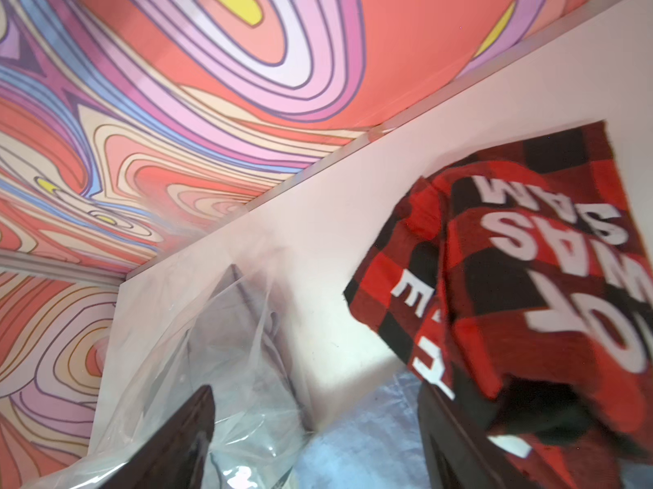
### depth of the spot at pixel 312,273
roughly 378 mm

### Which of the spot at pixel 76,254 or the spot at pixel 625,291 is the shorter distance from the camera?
the spot at pixel 625,291

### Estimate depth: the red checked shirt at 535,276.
roughly 146 mm

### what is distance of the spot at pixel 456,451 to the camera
roughly 69 mm

